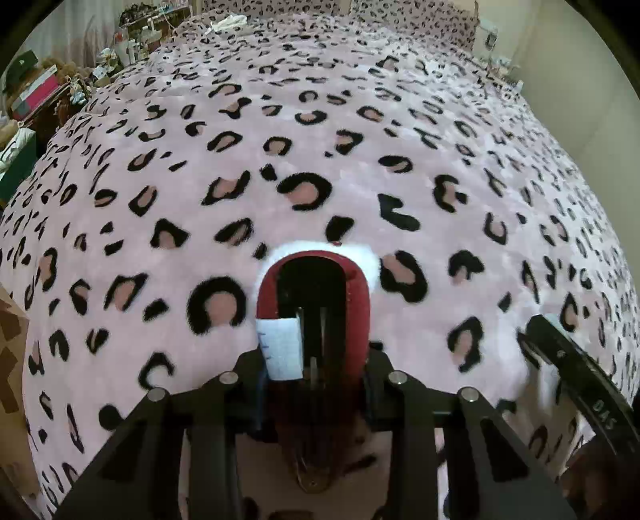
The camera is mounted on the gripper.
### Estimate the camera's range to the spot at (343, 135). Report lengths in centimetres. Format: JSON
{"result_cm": 19.5}

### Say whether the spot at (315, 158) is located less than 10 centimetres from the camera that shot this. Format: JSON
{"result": false}

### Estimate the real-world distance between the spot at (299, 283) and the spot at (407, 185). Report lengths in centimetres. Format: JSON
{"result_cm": 13.9}

